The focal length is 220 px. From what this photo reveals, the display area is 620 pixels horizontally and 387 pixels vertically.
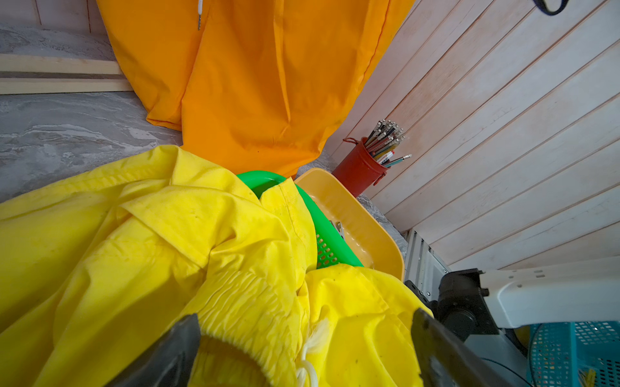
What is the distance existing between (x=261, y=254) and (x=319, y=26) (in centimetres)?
31.9

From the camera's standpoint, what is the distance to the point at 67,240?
0.420 ft

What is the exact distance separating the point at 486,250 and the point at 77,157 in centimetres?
85.6

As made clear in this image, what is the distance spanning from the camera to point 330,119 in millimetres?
370

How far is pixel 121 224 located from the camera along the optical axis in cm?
13.0

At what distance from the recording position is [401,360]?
202 millimetres

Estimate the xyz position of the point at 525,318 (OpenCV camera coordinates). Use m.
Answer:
(0.296, 0.161, 0.303)

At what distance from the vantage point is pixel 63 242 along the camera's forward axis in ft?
0.416

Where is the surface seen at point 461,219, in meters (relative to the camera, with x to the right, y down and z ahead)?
(0.416, 0.067, 0.609)

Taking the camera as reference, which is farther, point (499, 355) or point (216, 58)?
point (499, 355)

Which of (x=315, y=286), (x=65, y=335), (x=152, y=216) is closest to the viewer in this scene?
(x=65, y=335)

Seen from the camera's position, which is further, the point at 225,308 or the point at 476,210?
the point at 476,210

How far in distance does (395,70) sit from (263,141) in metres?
0.405

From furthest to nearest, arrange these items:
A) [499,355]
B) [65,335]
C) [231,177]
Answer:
[499,355], [231,177], [65,335]

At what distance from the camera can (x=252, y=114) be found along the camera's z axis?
0.381 m

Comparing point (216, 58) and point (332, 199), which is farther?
point (332, 199)

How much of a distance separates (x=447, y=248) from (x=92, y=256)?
0.760 m

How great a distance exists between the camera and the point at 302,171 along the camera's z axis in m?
0.504

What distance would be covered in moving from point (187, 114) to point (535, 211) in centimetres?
76.5

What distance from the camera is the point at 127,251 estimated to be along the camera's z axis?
0.119m

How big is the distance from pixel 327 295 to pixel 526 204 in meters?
0.581

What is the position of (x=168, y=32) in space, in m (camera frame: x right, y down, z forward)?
(-0.202, -0.216, 0.309)

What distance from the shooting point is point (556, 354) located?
0.512 metres
